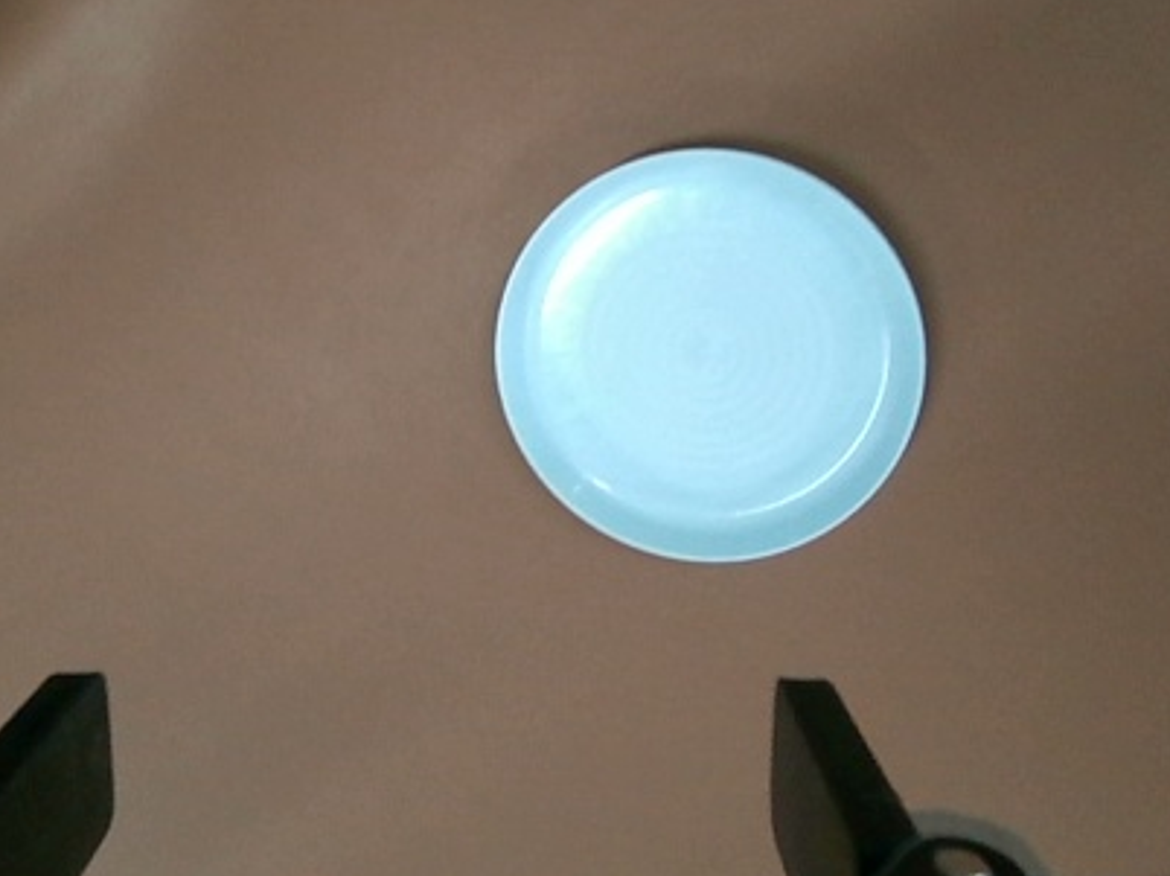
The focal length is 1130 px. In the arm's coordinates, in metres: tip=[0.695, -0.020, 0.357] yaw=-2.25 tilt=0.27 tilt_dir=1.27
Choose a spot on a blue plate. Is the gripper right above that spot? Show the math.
Blue plate: at (708, 318)
Going straight down, the gripper lands at: (686, 311)
Offset right in the image ≈ 0.009 m
Offset up in the image ≈ -0.003 m
Image right, in the arm's axes = (cos(yaw), sin(yaw)) = (cos(-2.25), sin(-2.25)) = (-0.628, -0.778)
Image up, in the arm's axes = (-sin(yaw), cos(yaw)) = (0.778, -0.628)
Move = offset right × image right + offset up × image up = 0.009 × (-0.628, -0.778) + (-0.003) × (0.778, -0.628) = (-0.008, -0.005) m
New position = tip + move = (0.695, -0.020) + (-0.008, -0.005) = (0.687, -0.025) m
Distance to move = √((-0.008)² + (-0.005)²) = 0.009 m
Lined up (within 0.02 m)? 0.009 < 0.02, so yes
